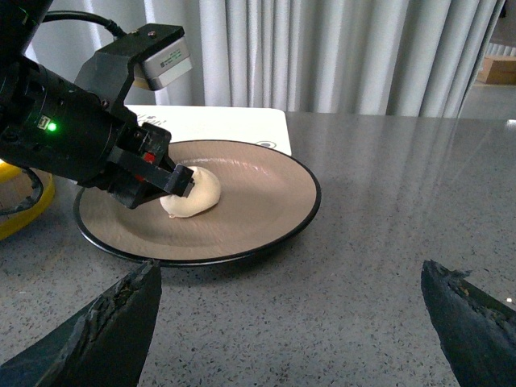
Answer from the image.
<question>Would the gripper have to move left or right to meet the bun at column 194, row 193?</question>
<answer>Aligning the TCP with the bun at column 194, row 193 requires a shift to the left.</answer>
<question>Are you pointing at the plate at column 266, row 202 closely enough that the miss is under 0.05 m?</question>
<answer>No.</answer>
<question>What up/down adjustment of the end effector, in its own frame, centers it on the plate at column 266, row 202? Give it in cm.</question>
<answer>The up/down move of the end effector in its own frame that lines it up with the plate at column 266, row 202 is 9.6 cm down.</answer>
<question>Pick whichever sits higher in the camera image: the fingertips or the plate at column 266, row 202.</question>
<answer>The plate at column 266, row 202 is higher in the camera image.</answer>
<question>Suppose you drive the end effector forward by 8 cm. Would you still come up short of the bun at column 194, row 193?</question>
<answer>Yes.</answer>
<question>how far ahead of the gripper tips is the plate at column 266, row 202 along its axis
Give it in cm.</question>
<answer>In the pointing direction, the distance still to close between the jaws and the plate at column 266, row 202 is 20.0 cm.</answer>
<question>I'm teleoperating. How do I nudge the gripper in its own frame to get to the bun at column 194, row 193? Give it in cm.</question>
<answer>Using the gripper's own axes, the move from the fingertips to the bun at column 194, row 193 is 6.5 cm left, 7.0 cm down and 17.3 cm forward.</answer>
